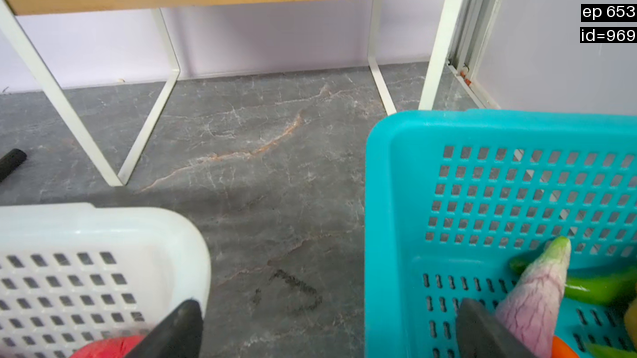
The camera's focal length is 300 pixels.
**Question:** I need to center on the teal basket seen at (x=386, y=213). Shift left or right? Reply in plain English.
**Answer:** Compared with the jaws, the teal basket seen at (x=386, y=213) is off to the right.

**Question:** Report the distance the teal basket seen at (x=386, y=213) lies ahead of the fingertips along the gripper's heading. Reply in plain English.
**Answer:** The forward offset of the teal basket seen at (x=386, y=213) from the gripper's fingertips along the approach axis is 46 millimeters.

